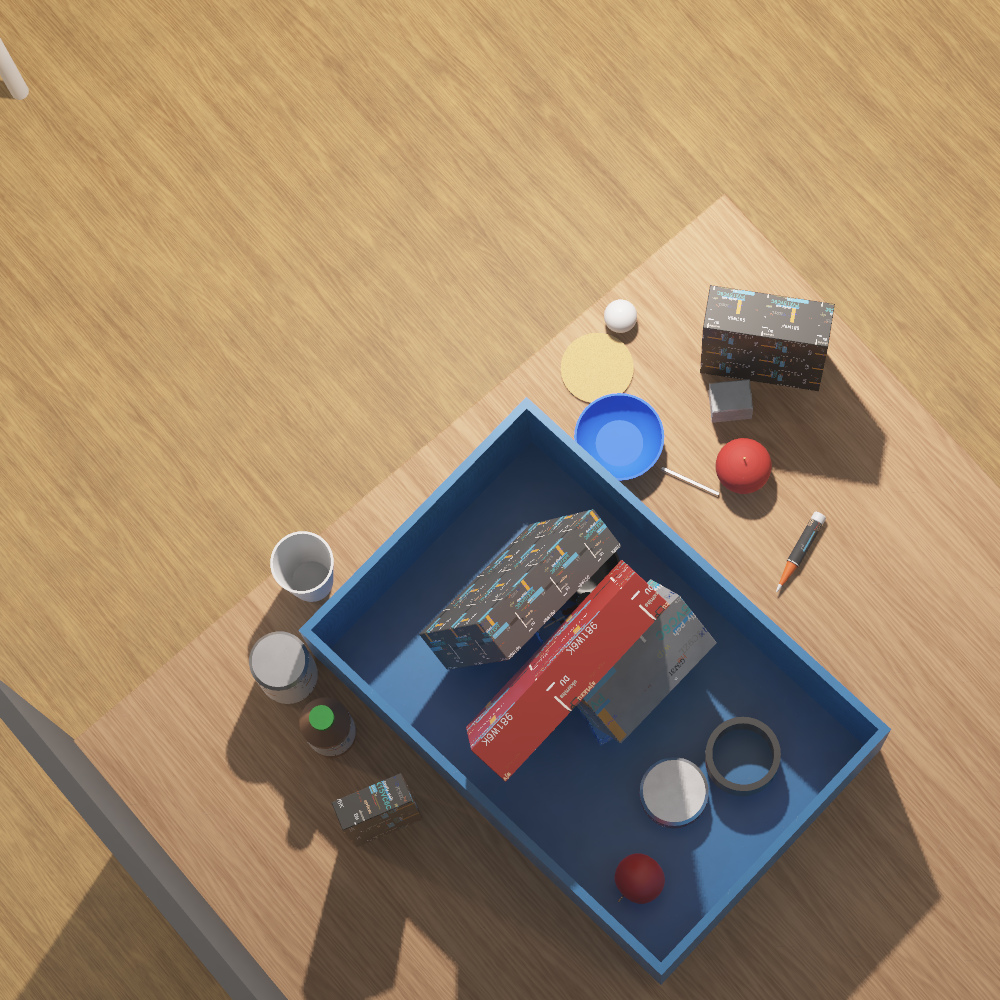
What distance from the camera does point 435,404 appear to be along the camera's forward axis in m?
4.556

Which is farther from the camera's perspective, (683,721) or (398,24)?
(398,24)

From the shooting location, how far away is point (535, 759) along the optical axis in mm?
3757

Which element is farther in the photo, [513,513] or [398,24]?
[398,24]

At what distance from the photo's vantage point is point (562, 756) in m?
3.756

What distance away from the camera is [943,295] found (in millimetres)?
4557

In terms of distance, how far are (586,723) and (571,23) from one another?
4.512ft

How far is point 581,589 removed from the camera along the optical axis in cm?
379.9

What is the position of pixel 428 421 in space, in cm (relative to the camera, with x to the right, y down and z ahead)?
(-10.8, -11.9, 455.1)

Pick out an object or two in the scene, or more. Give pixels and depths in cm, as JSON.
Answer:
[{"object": "block", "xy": [730, 400], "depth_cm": 379.8}, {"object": "box", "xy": [647, 669], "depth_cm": 363.2}]

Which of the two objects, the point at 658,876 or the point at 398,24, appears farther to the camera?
the point at 398,24

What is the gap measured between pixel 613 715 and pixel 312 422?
1.090m

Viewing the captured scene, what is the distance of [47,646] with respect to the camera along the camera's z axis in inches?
177.17

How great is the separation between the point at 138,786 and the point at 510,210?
1.257m

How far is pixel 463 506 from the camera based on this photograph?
3810 millimetres

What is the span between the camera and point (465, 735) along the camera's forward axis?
12.363 feet

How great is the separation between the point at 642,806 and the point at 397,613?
0.396 metres

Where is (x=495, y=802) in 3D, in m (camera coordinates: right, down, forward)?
(-0.006, 0.377, 3.747)
